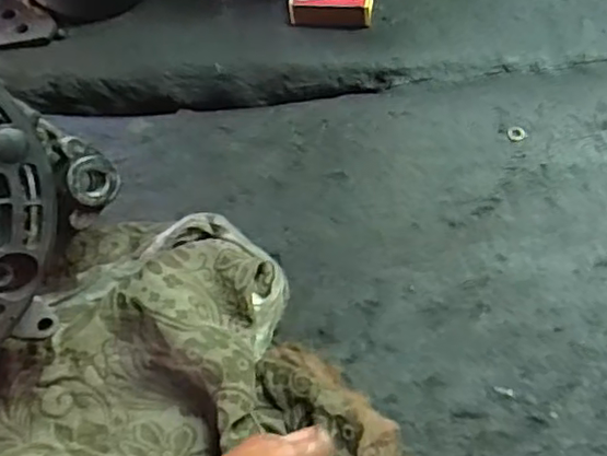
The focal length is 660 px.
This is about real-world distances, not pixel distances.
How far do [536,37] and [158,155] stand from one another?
248 mm

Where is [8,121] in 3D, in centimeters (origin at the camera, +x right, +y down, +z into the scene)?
(-9.5, -3.6, 23.6)

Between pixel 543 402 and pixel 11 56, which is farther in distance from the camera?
pixel 11 56

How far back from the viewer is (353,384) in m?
0.30

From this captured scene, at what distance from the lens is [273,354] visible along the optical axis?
314 millimetres

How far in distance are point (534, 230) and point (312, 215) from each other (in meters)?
0.12

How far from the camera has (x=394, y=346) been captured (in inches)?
12.38

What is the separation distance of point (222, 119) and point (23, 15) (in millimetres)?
156

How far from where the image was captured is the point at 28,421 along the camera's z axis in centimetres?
29.6

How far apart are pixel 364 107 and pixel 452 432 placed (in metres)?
0.19

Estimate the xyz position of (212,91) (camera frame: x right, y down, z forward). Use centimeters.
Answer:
(-5.7, -8.8, 42.9)

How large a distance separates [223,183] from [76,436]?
0.14m

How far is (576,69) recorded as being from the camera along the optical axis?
385 millimetres

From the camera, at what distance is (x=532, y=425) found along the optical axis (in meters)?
0.28

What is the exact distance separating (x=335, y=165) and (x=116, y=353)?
14.7 centimetres

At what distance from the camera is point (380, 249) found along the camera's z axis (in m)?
0.34

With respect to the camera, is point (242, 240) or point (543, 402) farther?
point (242, 240)

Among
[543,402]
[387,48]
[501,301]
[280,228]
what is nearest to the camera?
[543,402]

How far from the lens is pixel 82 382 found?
0.971 feet

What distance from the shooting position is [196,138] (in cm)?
39.3

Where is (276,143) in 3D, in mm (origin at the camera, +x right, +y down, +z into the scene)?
(-15, -49, 384)

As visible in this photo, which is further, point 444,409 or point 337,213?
point 337,213

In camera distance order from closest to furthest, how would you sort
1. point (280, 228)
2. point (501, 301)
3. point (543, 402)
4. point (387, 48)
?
point (543, 402)
point (501, 301)
point (280, 228)
point (387, 48)
